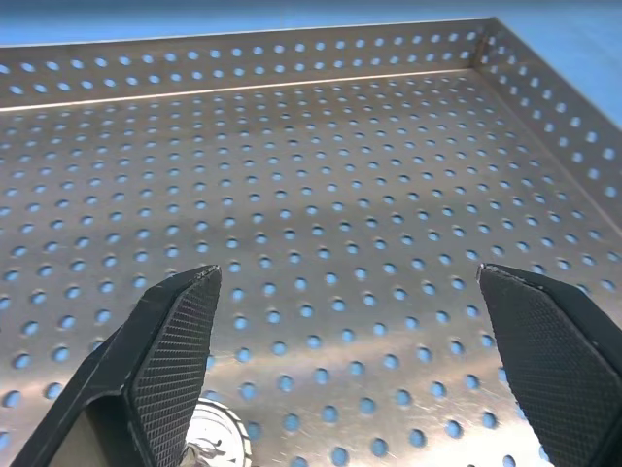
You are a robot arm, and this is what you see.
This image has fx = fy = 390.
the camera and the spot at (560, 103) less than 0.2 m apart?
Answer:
nope
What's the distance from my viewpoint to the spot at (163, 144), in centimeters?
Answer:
27.0 cm
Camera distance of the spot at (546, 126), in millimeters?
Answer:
278 mm
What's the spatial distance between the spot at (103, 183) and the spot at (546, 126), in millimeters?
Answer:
311 mm
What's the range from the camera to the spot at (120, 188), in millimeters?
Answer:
243 mm
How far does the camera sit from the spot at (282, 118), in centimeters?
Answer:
29.3 cm
